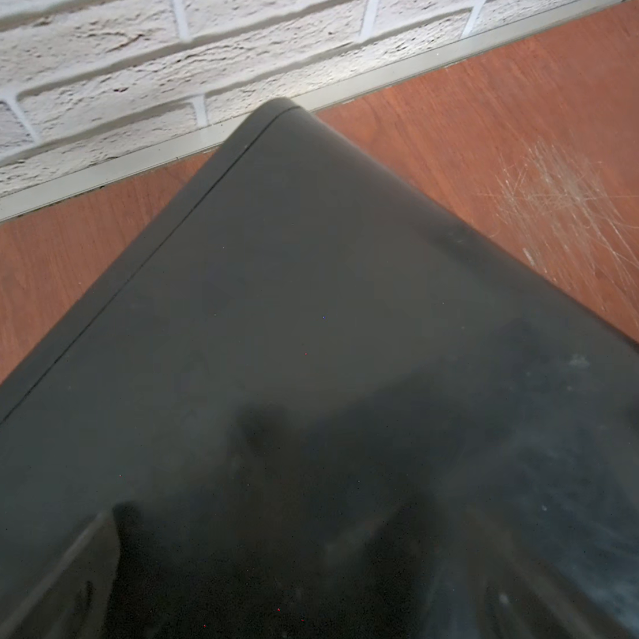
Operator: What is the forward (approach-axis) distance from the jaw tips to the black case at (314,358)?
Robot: Looks like 4.3 cm.
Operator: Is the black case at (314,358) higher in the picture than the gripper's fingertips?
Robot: Yes.
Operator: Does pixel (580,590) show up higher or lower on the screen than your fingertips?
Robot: In the image, pixel (580,590) appears lower than the fingertips.
